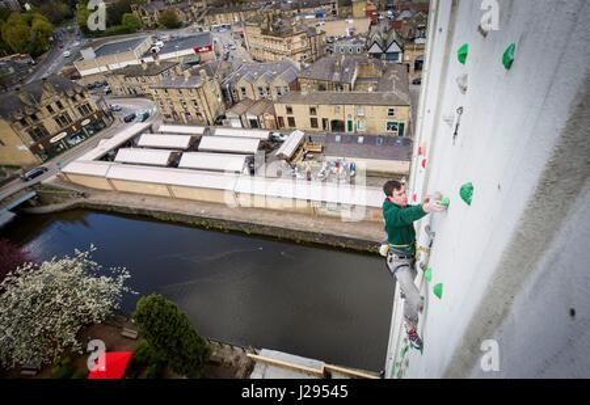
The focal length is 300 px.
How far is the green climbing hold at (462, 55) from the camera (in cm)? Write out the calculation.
Edges: (465, 43), (460, 63)
Real size ≈ 16.3 cm
Size in the image = √((465 − 460)² + (63 − 43)²) = 21 px
Distance = focal length × real size ÷ size in the image = 300 × 16.3 ÷ 21 = 232.9 cm
